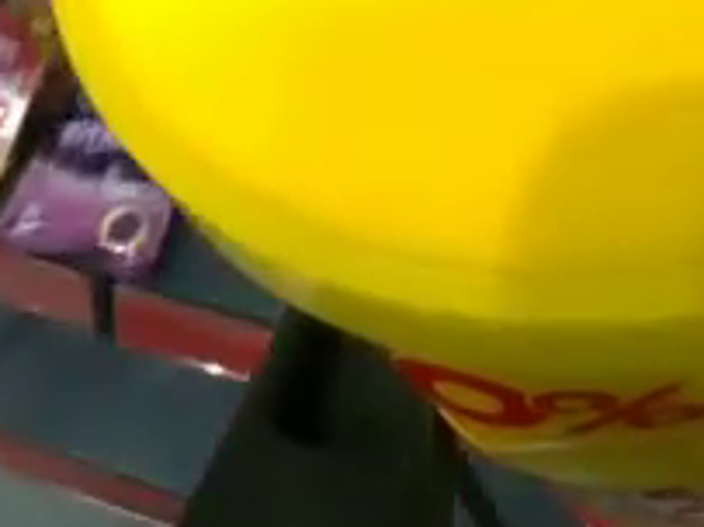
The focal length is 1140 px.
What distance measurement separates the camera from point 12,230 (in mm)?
764

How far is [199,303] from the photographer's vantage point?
72.4cm

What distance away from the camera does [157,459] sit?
3.658ft

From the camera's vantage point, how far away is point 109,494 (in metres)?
1.176

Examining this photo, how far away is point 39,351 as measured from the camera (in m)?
1.174
